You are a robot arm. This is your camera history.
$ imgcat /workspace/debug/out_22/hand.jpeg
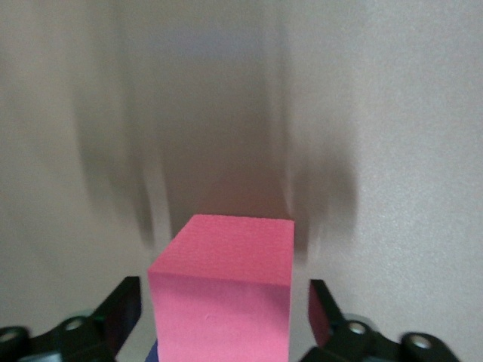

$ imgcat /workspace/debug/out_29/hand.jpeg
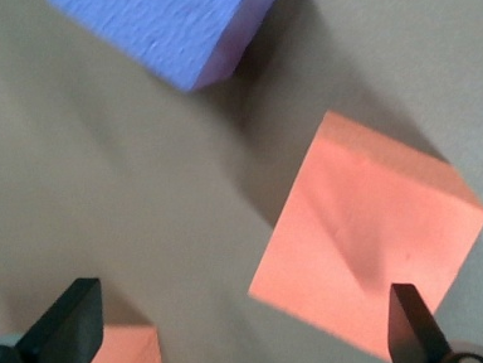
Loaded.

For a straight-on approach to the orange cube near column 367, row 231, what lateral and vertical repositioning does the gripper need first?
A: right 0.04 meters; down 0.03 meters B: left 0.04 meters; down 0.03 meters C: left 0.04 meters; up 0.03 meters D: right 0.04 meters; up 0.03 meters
D

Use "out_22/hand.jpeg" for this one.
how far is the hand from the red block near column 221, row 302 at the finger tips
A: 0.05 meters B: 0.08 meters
A

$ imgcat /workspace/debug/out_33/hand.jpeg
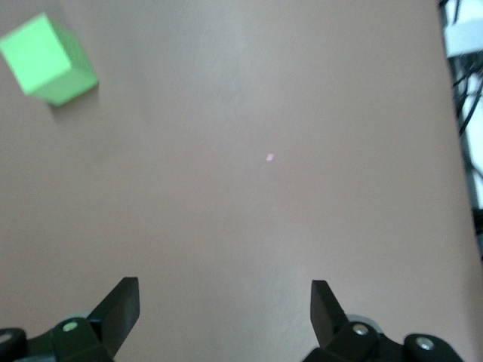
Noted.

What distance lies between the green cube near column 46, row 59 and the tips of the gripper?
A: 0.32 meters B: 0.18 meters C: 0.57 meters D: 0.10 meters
A

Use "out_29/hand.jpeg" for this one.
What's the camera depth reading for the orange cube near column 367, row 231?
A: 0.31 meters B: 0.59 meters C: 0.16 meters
C

